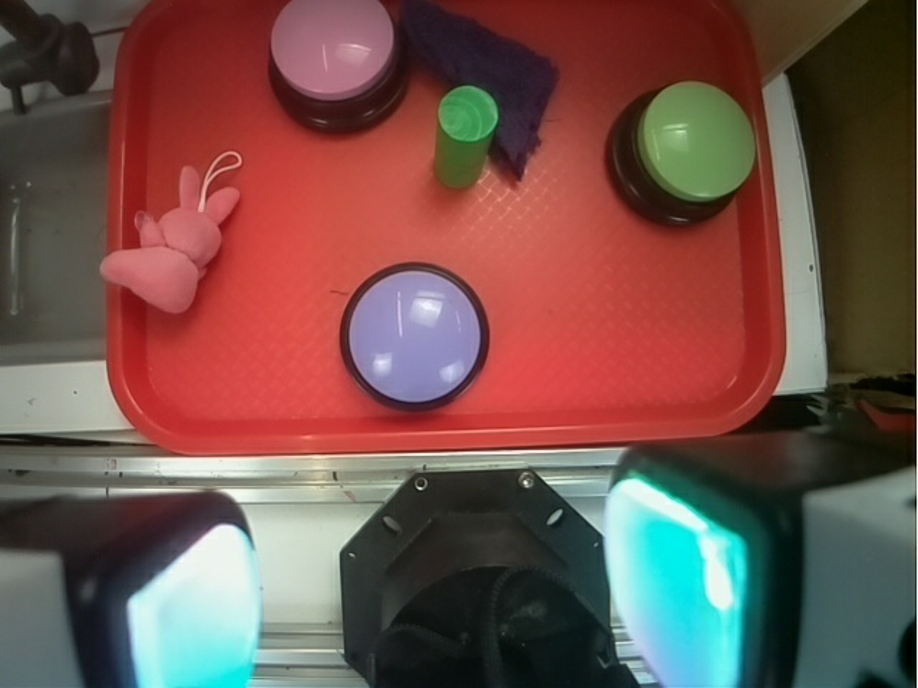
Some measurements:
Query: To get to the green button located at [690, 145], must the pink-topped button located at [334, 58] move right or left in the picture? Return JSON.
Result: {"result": "right"}
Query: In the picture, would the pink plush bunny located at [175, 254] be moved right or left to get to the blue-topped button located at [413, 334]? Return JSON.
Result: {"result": "right"}
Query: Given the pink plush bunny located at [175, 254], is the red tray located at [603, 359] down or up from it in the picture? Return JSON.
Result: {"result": "down"}
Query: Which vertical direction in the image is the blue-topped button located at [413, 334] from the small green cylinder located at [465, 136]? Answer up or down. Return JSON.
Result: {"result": "down"}
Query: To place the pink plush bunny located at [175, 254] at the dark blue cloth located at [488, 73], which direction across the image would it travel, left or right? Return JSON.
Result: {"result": "right"}
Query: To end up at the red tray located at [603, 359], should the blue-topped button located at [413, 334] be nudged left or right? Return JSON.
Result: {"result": "right"}
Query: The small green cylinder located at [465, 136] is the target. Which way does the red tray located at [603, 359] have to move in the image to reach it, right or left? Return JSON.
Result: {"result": "left"}
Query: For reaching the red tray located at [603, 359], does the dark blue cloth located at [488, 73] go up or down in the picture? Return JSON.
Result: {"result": "down"}
